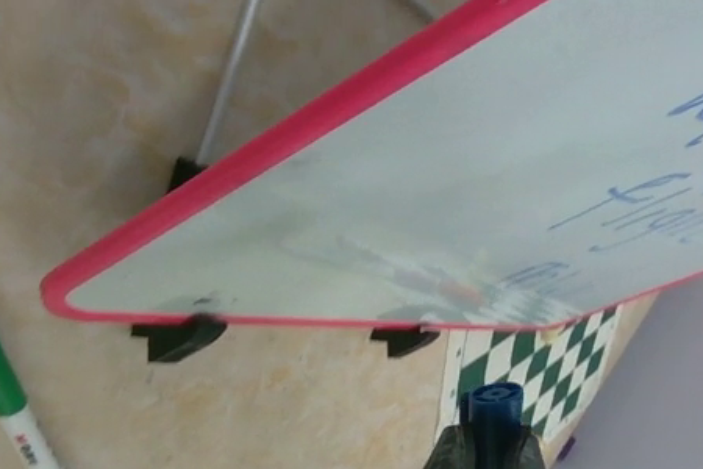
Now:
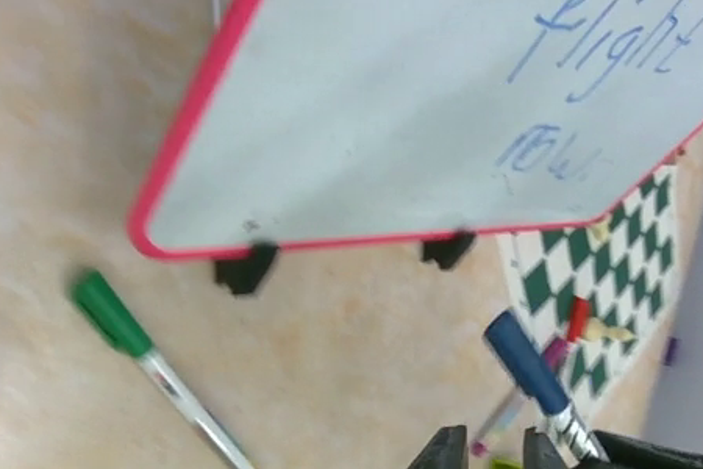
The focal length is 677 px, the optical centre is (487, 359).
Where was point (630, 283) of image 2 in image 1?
[555, 384]
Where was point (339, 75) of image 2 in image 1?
[383, 200]
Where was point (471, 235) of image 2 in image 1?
[433, 332]
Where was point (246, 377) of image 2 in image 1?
[130, 440]
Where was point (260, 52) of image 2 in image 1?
[305, 168]
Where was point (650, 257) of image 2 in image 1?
[580, 362]
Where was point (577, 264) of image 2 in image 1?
[516, 362]
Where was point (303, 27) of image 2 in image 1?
[371, 155]
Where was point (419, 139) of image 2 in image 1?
[431, 258]
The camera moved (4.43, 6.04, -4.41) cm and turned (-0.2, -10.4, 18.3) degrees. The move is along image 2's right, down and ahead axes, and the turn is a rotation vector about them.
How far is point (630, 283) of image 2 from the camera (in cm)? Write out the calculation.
Same point in image 1: (555, 384)
Lens distortion: small
Corrected for the turn = (555, 384) rotated by (0.2, 10.4, -18.3) degrees = (685, 339)
Disparity in y = 339 - 283 = 56 px
Pixels from centre = 339 - 359 = -20 px
Depth = (focal length * move down - pixels from centre * move ahead) / disparity = (677 * 6.04 - (-20) * (-4.41)) / 56 = (4089.08 - 88.2) / 56 = 4000.88 / 56 = 71.4 cm
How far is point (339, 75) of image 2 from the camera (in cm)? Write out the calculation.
Same point in image 1: (383, 200)
Lens distortion: small
Corrected for the turn = (383, 200) rotated by (0.2, 10.4, -18.3) degrees = (460, 221)
Disparity in y = 221 - 75 = 146 px
Pixels from centre = 221 - 359 = -138 px
Depth = (focal length * move down - pixels from centre * move ahead) / disparity = (677 * 6.04 - (-138) * (-4.41)) / 146 = (4089.08 - 608.58) / 146 = 3480.5 / 146 = 23.8 cm
